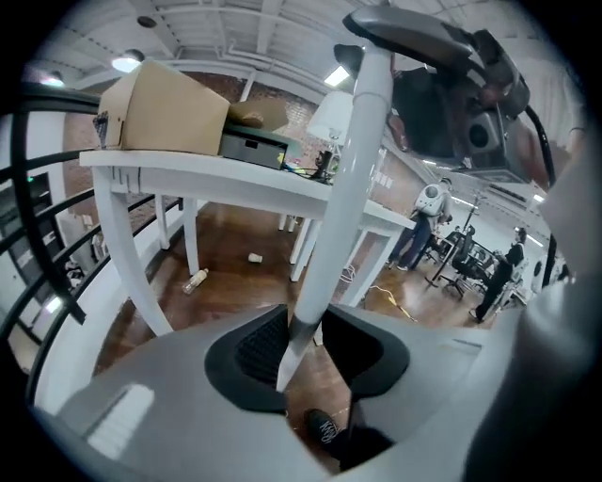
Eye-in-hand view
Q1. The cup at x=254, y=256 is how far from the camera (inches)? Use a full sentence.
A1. The estimated depth of the cup at x=254, y=256 from the camera is 45.0 in.

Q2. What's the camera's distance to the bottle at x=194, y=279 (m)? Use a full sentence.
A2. From the viewpoint of this photo, the bottle at x=194, y=279 is 0.738 m away.

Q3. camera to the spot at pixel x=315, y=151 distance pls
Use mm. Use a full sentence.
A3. From the viewpoint of this photo, the spot at pixel x=315, y=151 is 2943 mm away.

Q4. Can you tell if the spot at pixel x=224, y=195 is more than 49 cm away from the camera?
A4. No.

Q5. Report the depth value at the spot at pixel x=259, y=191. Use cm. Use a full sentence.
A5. Measured from the camera, the spot at pixel x=259, y=191 is 22.7 cm away.

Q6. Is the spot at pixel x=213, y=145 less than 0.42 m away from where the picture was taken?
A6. Yes.

